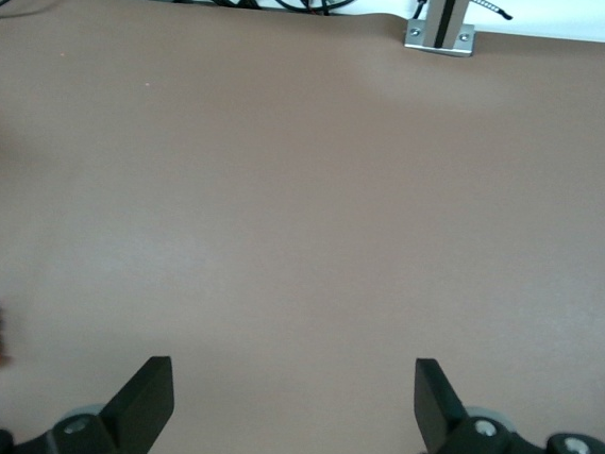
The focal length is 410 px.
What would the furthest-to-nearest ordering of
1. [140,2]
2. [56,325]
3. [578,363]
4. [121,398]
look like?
[140,2] > [56,325] > [578,363] > [121,398]

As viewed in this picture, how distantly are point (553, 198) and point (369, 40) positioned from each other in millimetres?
284

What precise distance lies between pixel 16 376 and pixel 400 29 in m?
0.599

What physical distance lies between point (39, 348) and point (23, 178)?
0.696ft

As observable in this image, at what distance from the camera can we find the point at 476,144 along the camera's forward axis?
45.8 centimetres

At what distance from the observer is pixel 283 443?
411 mm

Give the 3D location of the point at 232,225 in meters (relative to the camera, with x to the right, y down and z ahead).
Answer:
(-0.079, -0.001, 0.473)

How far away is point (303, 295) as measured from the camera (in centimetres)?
44.4

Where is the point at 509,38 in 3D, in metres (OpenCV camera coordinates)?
(0.250, -0.227, 0.483)

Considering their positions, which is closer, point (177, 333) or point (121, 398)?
point (121, 398)

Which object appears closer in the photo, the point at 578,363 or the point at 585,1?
the point at 578,363

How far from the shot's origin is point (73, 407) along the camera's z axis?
0.445m

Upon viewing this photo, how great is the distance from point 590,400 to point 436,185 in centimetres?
25.9

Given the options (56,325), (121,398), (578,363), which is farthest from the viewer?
(56,325)

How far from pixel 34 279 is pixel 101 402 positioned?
6.55 inches

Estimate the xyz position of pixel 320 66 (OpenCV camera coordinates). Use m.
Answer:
(0.023, -0.198, 0.506)

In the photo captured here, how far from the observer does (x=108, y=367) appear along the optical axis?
1.481ft

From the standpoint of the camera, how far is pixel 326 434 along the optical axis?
408 millimetres

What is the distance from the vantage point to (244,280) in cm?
45.7

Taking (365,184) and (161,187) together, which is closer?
(365,184)

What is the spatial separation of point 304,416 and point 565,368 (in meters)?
0.262

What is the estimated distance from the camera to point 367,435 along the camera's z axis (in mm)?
402

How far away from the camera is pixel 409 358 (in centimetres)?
41.4
